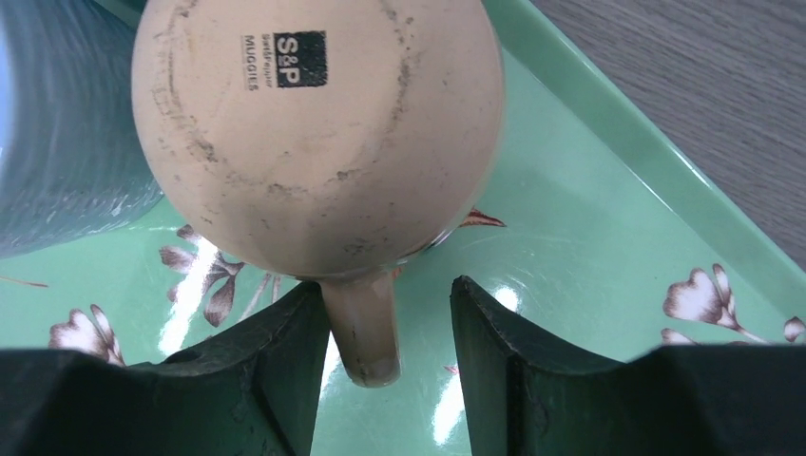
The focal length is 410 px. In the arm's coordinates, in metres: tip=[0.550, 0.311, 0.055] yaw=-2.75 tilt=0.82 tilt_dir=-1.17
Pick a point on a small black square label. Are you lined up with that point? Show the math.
Small black square label: pixel (300, 47)
Going straight down, the gripper lands at: (389, 282)
Gap right in the picture ≈ -0.015 m
Gap up in the picture ≈ 0.058 m
Picture right, in the arm's axes = (cos(yaw), sin(yaw)) = (cos(-2.75), sin(-2.75)) = (-0.924, -0.382)
Picture up, in the arm's axes = (-sin(yaw), cos(yaw)) = (0.382, -0.924)
Move = gap right × picture right + gap up × picture up = -0.015 × (-0.924, -0.382) + 0.058 × (0.382, -0.924) = (0.036, -0.048) m
New position = tip + move = (0.550, 0.311) + (0.036, -0.048) = (0.586, 0.263) m
Distance to move = √(0.036² + (-0.048)²) = 0.060 m
Lined up (within 0.02 m)? 0.060 ≥ 0.02, so no
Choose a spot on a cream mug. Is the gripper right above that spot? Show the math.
Cream mug: pixel (320, 104)
Going straight down, the gripper lands at: (389, 282)
Gap right in the picture ≈ -0.012 m
Gap up in the picture ≈ 0.047 m
Picture right, in the arm's axes = (cos(yaw), sin(yaw)) = (cos(-2.75), sin(-2.75)) = (-0.924, -0.382)
Picture up, in the arm's axes = (-sin(yaw), cos(yaw)) = (0.382, -0.924)
Move = gap right × picture right + gap up × picture up = -0.012 × (-0.924, -0.382) + 0.047 × (0.382, -0.924) = (0.029, -0.039) m
New position = tip + move = (0.550, 0.311) + (0.029, -0.039) = (0.579, 0.272) m
Distance to move = √(0.029² + (-0.039)²) = 0.049 m
Lined up (within 0.02 m)? 0.049 ≥ 0.02, so no
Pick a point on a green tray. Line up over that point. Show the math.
Green tray: pixel (617, 252)
Going straight down, the gripper lands at: (389, 282)
Gap right in the picture ≈ 0.096 m
Gap up in the picture ≈ 0.009 m
Picture right, in the arm's axes = (cos(yaw), sin(yaw)) = (cos(-2.75), sin(-2.75)) = (-0.924, -0.382)
Picture up, in the arm's axes = (-sin(yaw), cos(yaw)) = (0.382, -0.924)
Move = gap right × picture right + gap up × picture up = 0.096 × (-0.924, -0.382) + 0.009 × (0.382, -0.924) = (-0.085, -0.045) m
New position = tip + move = (0.550, 0.311) + (-0.085, -0.045) = (0.465, 0.266) m
Distance to move = √((-0.085)² + (-0.045)²) = 0.096 m
Lined up to begin with (within 0.02 m)? 0.096 ≥ 0.02, so no
